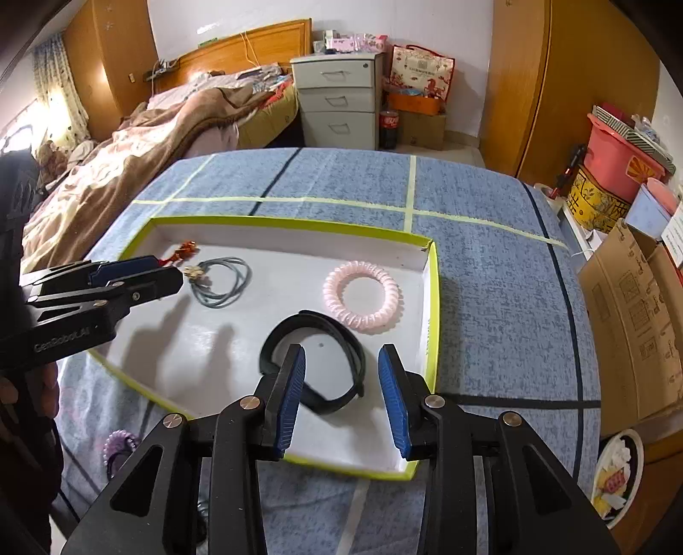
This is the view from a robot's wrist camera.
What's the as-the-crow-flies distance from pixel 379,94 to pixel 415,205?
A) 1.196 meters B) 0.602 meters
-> A)
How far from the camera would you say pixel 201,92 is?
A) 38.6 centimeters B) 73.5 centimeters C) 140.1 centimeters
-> B)
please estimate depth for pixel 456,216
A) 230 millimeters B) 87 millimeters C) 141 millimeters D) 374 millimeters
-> A)
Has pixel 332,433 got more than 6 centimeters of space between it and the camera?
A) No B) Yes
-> B)
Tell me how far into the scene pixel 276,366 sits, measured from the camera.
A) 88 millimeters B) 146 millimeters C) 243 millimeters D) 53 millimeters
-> B)
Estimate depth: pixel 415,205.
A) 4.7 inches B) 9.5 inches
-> B)
